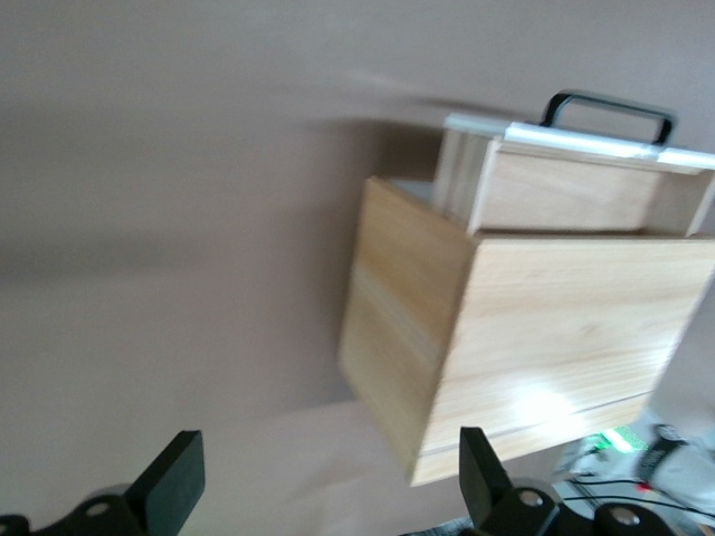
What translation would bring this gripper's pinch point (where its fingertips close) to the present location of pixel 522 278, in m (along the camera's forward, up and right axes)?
(0.189, 0.058, 0.142)

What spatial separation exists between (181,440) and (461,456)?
92mm

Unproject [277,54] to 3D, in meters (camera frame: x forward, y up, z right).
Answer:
(0.399, 0.203, -0.077)

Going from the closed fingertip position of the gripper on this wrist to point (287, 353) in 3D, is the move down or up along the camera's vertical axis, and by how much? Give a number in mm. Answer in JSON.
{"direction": "down", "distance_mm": 39}

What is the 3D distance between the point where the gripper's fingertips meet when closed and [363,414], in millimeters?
507

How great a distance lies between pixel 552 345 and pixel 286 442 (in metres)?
0.389

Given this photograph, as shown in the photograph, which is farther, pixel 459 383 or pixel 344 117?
pixel 344 117

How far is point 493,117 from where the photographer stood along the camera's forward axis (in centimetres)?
52.1

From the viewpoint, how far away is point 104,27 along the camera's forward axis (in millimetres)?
341

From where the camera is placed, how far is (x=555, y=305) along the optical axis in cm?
38.5

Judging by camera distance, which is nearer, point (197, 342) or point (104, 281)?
point (104, 281)

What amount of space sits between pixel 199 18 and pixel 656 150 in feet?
1.343

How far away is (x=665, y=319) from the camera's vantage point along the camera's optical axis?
47.0cm

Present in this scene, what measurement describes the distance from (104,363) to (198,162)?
9.33 inches

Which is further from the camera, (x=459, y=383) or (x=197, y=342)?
(x=197, y=342)

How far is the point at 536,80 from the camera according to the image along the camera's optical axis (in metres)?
0.524

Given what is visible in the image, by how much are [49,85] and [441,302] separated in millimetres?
363

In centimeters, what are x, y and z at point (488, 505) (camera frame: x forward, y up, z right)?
(11.4, -6.1, 3.4)

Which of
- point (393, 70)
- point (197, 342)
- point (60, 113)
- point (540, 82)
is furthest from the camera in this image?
point (540, 82)

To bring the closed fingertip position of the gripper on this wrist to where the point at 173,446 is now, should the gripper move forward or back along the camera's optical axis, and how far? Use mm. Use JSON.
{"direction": "back", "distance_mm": 27}

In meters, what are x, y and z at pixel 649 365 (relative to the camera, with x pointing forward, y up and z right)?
(0.504, -0.109, 0.339)

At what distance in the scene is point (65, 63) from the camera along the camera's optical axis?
341 mm

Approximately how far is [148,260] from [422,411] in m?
0.305

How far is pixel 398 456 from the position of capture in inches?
17.24

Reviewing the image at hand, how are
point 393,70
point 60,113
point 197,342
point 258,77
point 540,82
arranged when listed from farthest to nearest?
point 540,82, point 197,342, point 393,70, point 258,77, point 60,113

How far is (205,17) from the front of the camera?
36.4 cm

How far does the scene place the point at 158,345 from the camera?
1.545ft
